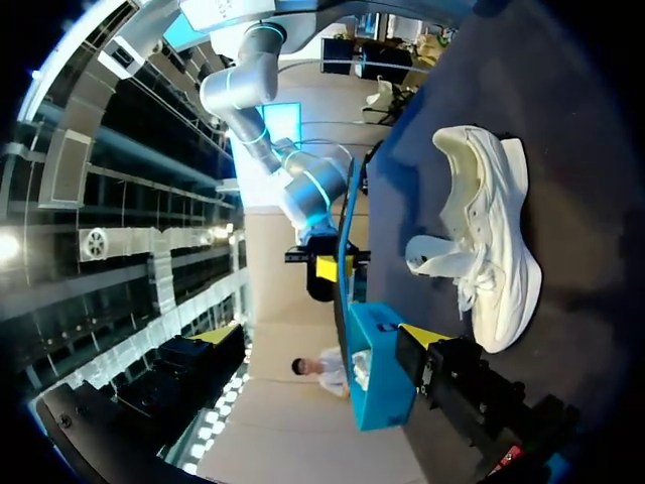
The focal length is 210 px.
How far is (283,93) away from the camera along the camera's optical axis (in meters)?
2.069

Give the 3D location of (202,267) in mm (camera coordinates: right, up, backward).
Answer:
(-3600, -628, -5742)

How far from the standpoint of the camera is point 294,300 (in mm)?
2690

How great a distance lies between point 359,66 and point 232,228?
6.003m

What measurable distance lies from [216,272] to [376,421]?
708.5 cm

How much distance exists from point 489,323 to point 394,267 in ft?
1.714

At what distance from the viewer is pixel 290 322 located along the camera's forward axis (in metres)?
2.767

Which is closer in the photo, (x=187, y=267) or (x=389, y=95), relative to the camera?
(x=389, y=95)

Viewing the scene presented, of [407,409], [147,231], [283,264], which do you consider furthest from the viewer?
[147,231]

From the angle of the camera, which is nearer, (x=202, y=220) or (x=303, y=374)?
(x=303, y=374)

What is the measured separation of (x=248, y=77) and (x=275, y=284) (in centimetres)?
249.1

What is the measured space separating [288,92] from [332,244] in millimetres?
2579

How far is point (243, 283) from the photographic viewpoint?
6687 millimetres

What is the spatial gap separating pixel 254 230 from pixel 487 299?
8.289 feet

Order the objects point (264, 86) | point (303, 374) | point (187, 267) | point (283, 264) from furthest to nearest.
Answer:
point (187, 267) → point (283, 264) → point (303, 374) → point (264, 86)

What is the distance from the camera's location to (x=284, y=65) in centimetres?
213.9

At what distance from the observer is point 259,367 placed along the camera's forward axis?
2.307 metres

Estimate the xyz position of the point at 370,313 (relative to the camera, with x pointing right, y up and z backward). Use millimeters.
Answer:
(162, -216, -661)

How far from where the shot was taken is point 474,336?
26.5 centimetres

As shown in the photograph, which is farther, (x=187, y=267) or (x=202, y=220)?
(x=202, y=220)

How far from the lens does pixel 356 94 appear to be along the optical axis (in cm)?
206.1

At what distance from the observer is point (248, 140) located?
1.797 feet

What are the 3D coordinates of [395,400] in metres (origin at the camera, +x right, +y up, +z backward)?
(0.193, -0.398, -0.421)
